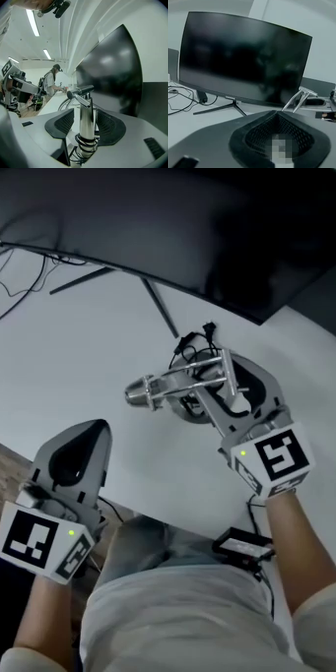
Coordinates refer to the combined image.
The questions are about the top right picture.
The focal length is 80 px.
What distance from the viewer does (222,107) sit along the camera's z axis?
1.537 feet

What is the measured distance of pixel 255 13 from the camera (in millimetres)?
451

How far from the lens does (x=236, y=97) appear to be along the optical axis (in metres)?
0.41

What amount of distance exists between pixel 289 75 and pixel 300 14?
510mm

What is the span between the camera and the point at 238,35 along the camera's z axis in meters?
0.31

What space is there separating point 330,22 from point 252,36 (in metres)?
0.70

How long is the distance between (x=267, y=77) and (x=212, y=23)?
33.7 centimetres

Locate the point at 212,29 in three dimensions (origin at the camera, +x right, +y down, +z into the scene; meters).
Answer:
(-0.183, -0.223, 0.317)

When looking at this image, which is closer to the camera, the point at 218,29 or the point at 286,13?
the point at 218,29

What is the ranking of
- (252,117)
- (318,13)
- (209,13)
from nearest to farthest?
1. (252,117)
2. (209,13)
3. (318,13)

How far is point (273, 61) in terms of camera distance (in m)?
0.33

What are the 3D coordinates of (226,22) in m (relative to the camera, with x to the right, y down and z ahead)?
(-0.122, -0.246, 0.302)

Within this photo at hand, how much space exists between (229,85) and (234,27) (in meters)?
0.25

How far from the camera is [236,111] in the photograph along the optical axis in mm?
477

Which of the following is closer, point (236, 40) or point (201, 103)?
point (236, 40)

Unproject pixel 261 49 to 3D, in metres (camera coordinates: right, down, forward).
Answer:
(0.033, -0.138, 0.323)

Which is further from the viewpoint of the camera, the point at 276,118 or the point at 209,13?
the point at 209,13

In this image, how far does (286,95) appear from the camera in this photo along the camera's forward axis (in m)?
0.38

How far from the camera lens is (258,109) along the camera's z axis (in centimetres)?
53.1

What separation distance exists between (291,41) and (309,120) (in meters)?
0.33

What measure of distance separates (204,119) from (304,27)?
821 millimetres

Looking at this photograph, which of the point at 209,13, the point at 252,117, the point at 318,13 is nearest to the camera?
the point at 252,117

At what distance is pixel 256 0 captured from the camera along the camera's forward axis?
425mm
